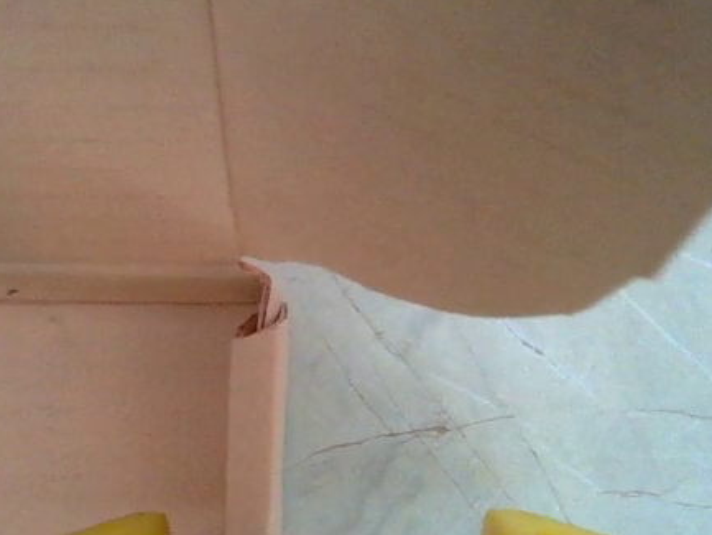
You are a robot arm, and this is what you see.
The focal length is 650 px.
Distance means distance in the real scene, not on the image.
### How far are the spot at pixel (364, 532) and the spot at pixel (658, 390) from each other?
64 millimeters

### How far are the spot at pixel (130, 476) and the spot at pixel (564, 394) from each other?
85 millimeters

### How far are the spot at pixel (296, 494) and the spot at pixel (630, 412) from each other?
67 millimeters

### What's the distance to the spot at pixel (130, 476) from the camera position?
117 millimeters

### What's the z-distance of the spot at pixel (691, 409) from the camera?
130 millimeters

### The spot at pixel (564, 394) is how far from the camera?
127 millimeters

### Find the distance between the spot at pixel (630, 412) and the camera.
129 millimeters

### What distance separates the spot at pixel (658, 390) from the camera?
129 millimeters

